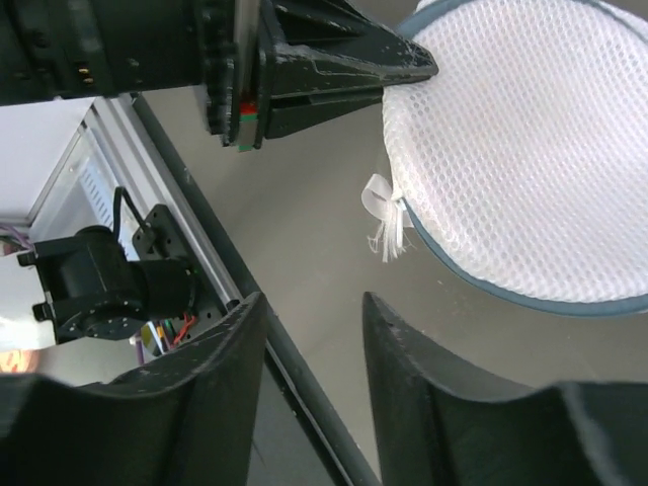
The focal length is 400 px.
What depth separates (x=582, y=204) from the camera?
0.17 m

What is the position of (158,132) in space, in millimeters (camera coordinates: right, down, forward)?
(-201, -139, 478)

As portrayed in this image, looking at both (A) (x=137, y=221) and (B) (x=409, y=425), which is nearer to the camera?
(B) (x=409, y=425)

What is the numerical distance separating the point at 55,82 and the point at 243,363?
12.3 centimetres

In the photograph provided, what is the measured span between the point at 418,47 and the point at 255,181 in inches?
9.46

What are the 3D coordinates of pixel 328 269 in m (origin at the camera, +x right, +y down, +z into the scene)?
(0.004, 0.020, 0.347)

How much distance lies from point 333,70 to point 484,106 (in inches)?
3.06

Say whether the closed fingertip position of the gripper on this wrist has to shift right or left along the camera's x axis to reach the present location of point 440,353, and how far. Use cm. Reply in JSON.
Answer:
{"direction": "right", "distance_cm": 3.0}

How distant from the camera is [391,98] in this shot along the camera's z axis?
17.4cm

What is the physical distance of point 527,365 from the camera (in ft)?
0.87

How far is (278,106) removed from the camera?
161 mm

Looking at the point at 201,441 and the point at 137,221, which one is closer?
the point at 201,441

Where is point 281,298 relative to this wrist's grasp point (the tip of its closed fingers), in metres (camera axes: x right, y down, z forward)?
(-0.036, 0.028, 0.224)

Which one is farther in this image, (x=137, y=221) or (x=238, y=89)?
(x=137, y=221)

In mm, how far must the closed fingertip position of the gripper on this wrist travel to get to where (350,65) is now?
91

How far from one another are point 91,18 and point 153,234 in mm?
345

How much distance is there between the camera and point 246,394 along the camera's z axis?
3.88 inches

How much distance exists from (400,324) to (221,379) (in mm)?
54

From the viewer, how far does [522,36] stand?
18.9 centimetres

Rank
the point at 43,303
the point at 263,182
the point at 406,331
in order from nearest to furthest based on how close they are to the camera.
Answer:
the point at 406,331 < the point at 43,303 < the point at 263,182

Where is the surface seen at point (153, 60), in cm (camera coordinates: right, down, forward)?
(-6.2, -6.8, 14.4)

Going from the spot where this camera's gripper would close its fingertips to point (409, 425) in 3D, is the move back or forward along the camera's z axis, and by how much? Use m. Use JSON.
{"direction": "back", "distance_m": 0.080}

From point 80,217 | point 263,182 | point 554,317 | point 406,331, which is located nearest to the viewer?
point 406,331

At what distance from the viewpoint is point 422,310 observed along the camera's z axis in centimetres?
30.3

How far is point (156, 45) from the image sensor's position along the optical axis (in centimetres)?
14.0

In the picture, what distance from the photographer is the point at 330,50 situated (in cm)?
16.1

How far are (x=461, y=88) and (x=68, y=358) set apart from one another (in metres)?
0.64
